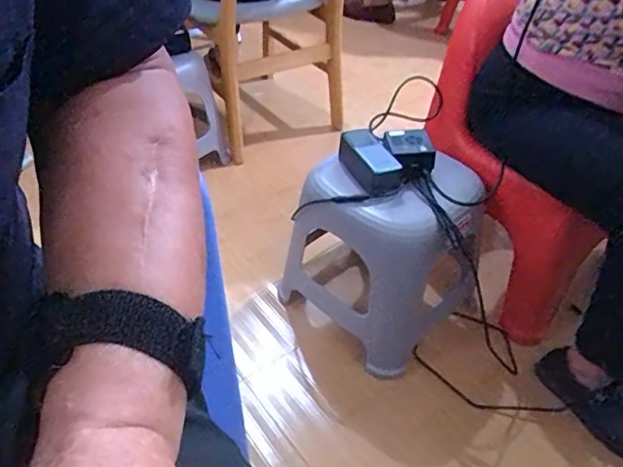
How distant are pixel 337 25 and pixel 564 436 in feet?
3.938

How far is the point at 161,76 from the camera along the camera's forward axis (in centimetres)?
28.8

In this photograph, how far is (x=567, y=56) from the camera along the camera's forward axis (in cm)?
85.8

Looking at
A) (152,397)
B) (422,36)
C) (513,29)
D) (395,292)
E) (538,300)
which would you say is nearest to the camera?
(152,397)

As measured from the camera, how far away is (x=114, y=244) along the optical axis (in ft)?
0.727

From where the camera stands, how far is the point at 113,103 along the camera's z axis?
0.262 meters

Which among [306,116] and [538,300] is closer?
[538,300]

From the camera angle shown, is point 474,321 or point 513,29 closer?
point 513,29

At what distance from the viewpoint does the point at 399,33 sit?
2.623 meters

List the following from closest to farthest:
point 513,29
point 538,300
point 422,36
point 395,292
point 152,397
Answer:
point 152,397 → point 395,292 → point 513,29 → point 538,300 → point 422,36

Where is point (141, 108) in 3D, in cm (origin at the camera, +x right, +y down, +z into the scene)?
(-8.4, -6.2, 26.7)

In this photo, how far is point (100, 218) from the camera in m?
0.229

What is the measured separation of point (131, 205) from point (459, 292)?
974 mm

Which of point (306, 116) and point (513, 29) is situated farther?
point (306, 116)

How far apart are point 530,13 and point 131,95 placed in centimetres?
86.1

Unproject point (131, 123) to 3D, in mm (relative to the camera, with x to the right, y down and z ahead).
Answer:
(-86, -53, 258)

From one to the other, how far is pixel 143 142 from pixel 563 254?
95.6 centimetres

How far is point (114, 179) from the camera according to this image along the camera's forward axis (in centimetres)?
24.1

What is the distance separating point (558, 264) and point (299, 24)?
110.3 centimetres

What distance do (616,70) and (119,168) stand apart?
0.855 meters

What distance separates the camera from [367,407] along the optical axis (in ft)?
3.159

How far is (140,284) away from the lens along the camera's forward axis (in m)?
0.210

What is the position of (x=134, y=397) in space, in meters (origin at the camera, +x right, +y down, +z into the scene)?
(-0.061, 0.057, 0.187)
